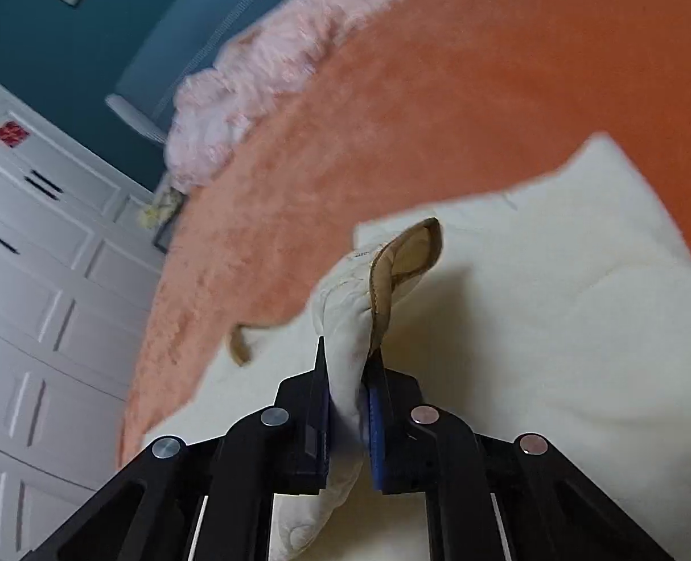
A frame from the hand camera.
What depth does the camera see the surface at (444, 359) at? roughly 159 mm
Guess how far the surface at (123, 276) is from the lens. roughly 1456 mm
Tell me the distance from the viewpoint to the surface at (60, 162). roughly 1370 mm
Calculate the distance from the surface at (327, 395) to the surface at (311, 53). roughly 988 mm
